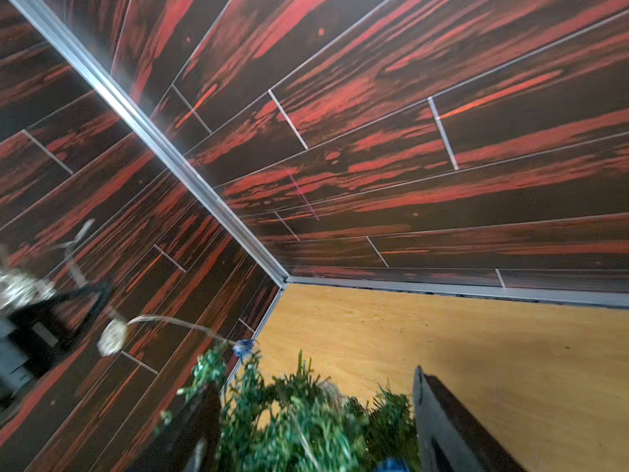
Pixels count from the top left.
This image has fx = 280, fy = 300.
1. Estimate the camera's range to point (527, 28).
Around 27.0 cm.
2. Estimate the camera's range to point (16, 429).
Around 56.9 cm.
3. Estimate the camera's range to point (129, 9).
Around 49.4 cm.
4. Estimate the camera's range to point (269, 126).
Around 52.6 cm.
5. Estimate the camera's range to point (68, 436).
Around 62.1 cm.
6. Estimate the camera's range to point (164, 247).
Around 78.7 cm.
